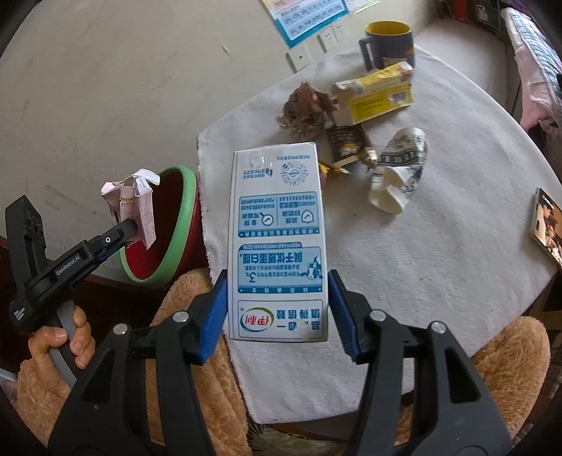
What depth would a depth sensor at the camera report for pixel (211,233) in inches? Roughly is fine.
12
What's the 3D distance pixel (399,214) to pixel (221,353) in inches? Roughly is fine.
10
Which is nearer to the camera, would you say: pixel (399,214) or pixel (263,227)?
pixel (263,227)
